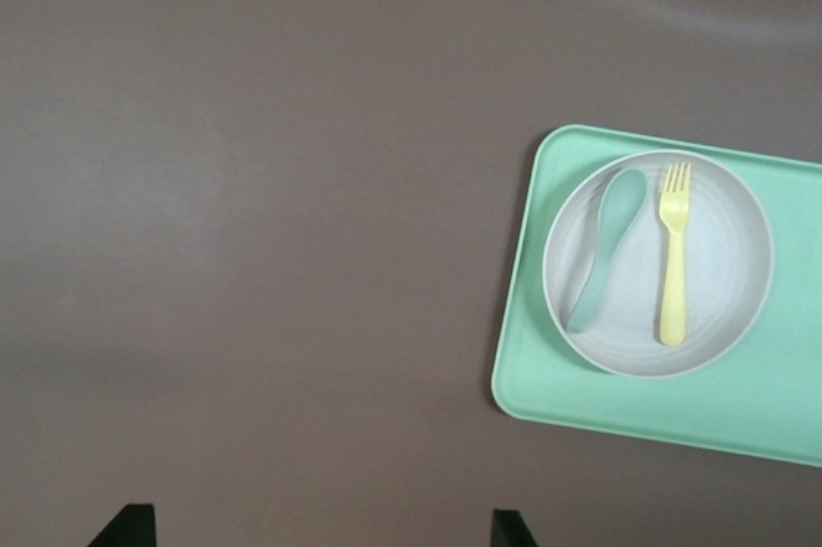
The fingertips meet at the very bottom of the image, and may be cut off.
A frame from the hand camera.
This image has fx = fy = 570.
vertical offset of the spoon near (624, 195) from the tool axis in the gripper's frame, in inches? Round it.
up 6in
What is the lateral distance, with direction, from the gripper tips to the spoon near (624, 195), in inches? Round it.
right 9in
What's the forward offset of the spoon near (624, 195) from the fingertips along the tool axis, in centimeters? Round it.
about 34cm
